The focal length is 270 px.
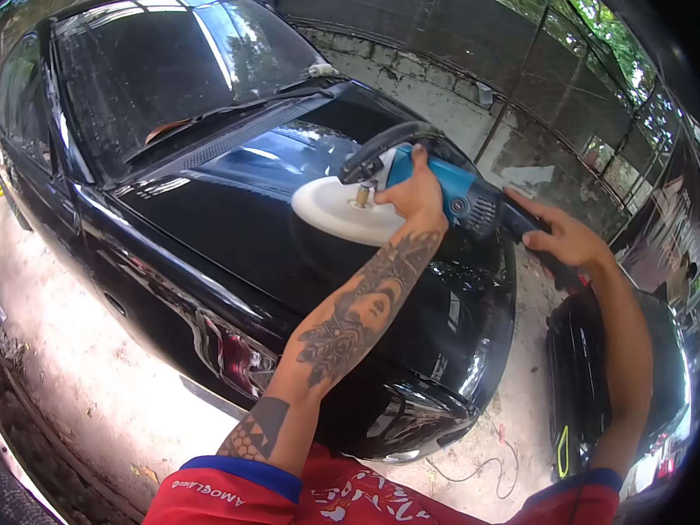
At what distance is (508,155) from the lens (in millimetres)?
2129

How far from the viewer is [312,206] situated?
0.421 metres

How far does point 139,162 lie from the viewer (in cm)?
39.0

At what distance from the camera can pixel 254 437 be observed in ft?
0.594

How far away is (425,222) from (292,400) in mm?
239

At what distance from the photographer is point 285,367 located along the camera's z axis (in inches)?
10.10

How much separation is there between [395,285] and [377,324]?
47 mm

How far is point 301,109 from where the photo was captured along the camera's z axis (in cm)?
72.4

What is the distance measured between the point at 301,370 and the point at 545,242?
32.3 centimetres

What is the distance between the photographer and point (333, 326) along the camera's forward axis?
27.0 cm

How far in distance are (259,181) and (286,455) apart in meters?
0.442

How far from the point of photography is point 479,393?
1.793ft

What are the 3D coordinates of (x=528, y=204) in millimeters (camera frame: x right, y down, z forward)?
(240, -76, 293)

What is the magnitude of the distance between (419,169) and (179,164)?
1.464ft

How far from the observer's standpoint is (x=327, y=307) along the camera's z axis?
28.4 cm

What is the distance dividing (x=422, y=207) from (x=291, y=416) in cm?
26.7

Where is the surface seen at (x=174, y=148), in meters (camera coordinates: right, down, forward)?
(-0.363, -0.246, 0.441)

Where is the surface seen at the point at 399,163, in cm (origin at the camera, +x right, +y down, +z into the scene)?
(7.3, -14.1, 36.3)
